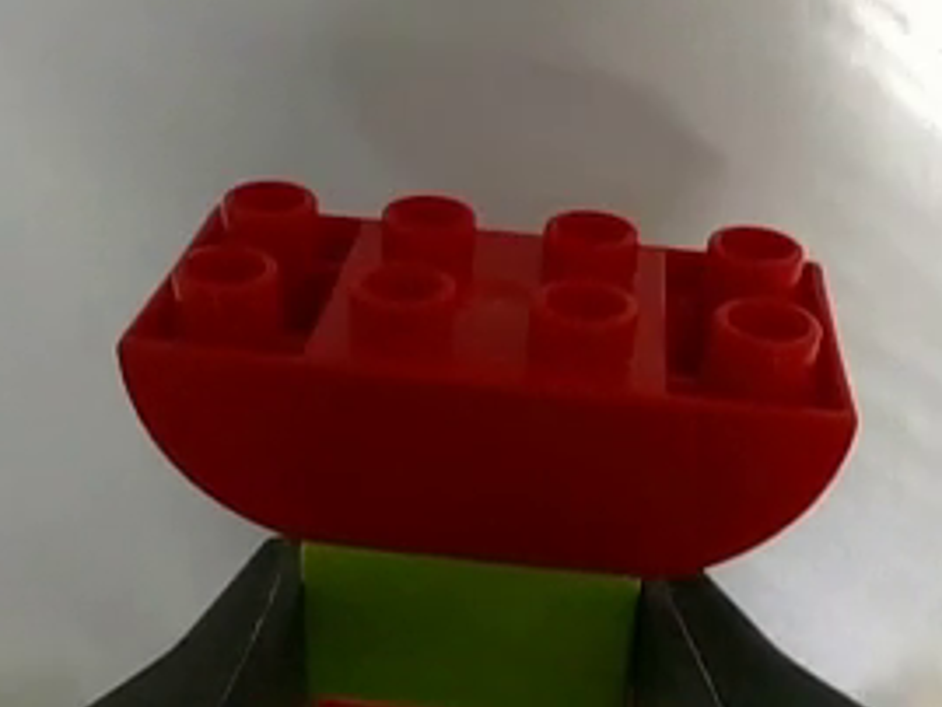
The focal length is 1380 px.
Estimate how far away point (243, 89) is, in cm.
17.1
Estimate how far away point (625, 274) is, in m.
0.131
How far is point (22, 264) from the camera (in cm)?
18.4
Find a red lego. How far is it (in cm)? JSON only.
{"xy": [421, 383], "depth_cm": 11.5}
